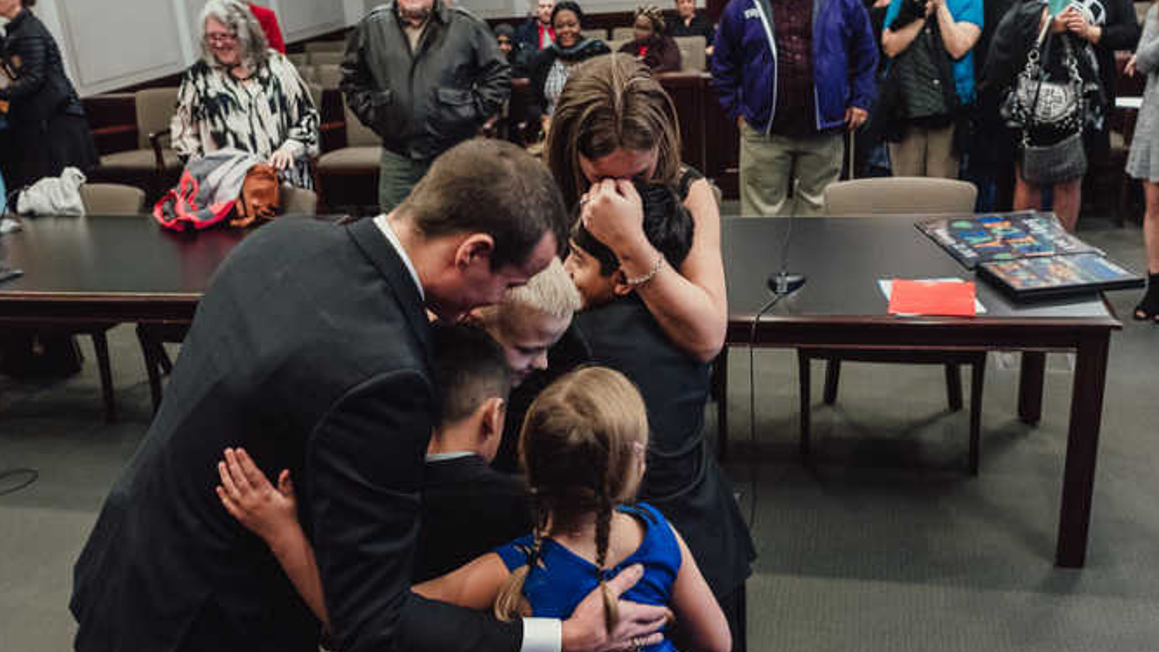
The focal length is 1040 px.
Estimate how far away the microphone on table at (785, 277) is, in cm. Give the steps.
Opposite edges: (796, 169), (770, 291)
Real size ≈ 32.1 cm
Size in the image = √((796 - 770)² + (291 - 169)²) = 125 px
Distance from the camera = focal length · real size / size in the image = 1040 · 32.1 / 125 = 267.1 cm
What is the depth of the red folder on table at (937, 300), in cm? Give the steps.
Opposite edges: (886, 297), (976, 297)
Real size ≈ 21.6 cm
Size in the image = 976 - 886 = 90 px
Distance from the camera = focal length · real size / size in the image = 1040 · 21.6 / 90 = 249.6 cm
